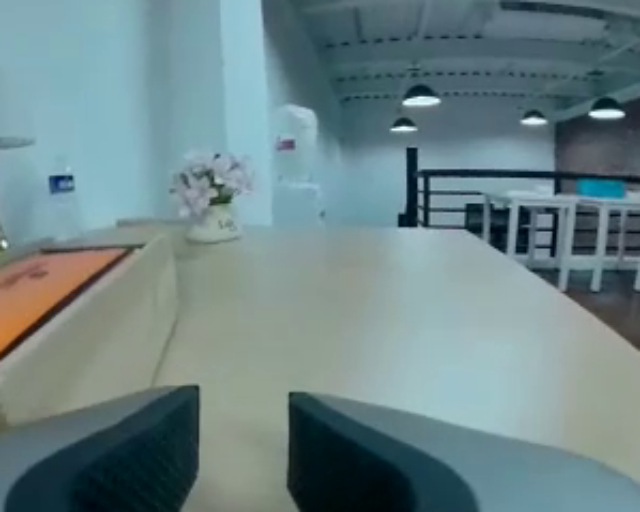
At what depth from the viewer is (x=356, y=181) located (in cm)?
506.4

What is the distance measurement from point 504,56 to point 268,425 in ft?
16.55

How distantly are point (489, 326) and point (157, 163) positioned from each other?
1.18 metres

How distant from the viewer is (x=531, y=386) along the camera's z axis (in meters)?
0.19

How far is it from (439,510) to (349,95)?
5.31 metres

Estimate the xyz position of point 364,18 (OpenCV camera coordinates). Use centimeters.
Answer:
(64.9, -279.5, 335.5)

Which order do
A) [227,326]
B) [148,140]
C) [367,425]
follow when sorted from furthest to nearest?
1. [148,140]
2. [227,326]
3. [367,425]

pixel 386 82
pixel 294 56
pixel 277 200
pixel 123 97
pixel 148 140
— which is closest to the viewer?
pixel 123 97

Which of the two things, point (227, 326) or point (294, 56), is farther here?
point (294, 56)

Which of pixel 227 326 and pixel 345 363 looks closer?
pixel 345 363

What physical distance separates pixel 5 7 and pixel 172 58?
2.309 ft

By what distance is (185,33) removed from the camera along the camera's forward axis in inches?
41.05

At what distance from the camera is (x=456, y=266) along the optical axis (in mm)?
468

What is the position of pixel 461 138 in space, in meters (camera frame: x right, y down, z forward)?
(2.175, -1.721, 4.675)

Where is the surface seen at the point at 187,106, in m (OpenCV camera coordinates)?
(-0.504, -0.591, 1.114)

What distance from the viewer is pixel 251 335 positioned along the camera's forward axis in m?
0.26

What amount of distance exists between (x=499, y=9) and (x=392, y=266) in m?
3.98

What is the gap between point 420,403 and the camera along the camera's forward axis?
7.23 inches

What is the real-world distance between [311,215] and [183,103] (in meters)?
0.94

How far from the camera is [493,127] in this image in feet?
15.00

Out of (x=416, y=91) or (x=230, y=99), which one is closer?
(x=230, y=99)

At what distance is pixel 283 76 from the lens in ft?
8.55

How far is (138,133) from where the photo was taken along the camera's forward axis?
969 mm
